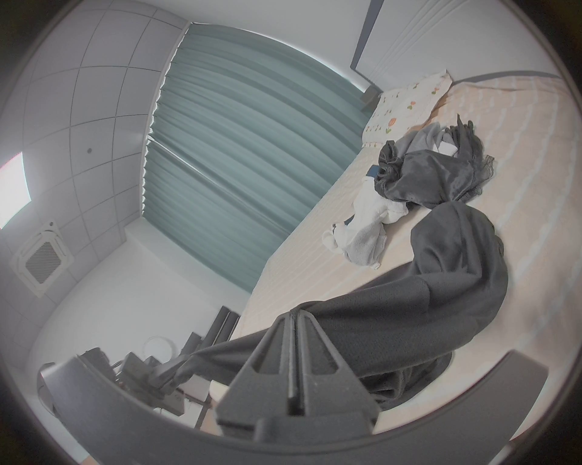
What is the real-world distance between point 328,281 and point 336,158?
135.5cm

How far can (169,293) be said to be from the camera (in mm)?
2201

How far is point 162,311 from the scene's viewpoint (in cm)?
196.8

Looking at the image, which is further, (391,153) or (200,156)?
(200,156)

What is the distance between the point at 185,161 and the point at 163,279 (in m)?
2.056

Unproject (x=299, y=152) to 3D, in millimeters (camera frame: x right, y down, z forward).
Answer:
(96, -818, 1491)

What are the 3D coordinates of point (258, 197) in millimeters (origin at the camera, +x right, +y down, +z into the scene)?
(-382, -428, 1841)

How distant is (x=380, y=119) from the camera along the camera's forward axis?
698 millimetres

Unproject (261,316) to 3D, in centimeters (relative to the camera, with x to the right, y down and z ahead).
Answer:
(-17.1, 49.1, 85.3)

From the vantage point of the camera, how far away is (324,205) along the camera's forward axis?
3.740 ft

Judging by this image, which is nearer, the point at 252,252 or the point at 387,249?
the point at 387,249

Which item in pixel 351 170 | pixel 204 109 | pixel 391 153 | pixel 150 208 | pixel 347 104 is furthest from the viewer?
pixel 150 208

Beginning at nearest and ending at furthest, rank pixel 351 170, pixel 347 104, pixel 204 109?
pixel 351 170, pixel 347 104, pixel 204 109

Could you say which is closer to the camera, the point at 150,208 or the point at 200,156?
the point at 200,156

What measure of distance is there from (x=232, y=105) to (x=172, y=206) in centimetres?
181.7

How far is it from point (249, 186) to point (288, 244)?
0.868 m

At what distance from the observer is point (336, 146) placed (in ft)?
4.581

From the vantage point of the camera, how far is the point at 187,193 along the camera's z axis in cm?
199.6

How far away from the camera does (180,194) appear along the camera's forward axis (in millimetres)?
2026

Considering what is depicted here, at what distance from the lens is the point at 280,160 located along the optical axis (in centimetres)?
156.7

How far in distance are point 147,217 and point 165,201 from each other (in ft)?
2.883

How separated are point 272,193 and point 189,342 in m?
2.408

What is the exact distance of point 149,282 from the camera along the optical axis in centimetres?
209.9
